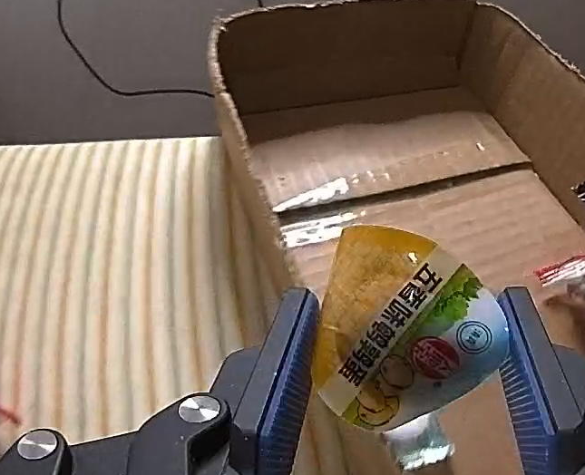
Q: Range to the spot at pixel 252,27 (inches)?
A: around 10.6in
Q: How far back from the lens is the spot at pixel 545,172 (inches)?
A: around 10.9in
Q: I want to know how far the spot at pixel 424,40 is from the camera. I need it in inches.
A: around 12.0in
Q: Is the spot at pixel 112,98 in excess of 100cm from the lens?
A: nope
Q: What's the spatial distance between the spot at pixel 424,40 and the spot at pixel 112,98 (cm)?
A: around 40.9cm
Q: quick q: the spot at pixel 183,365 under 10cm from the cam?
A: nope
